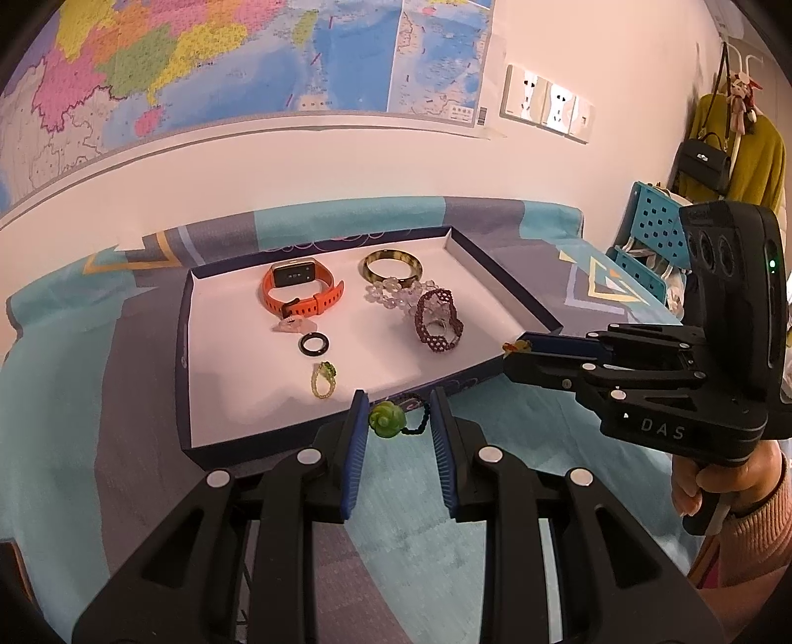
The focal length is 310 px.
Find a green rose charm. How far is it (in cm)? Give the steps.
Location: (386, 419)
Endpoints: (375, 405), (398, 433)
Apparent size = sqrt((398 - 375)^2 + (433 - 405)^2) = 36 px
Actual size ≈ 1.5 cm
Depth = focal length * actual size / apparent size = 310 * 1.5 / 36 = 12.9 cm
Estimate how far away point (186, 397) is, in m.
0.155
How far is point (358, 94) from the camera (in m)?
0.275
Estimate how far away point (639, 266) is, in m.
0.670
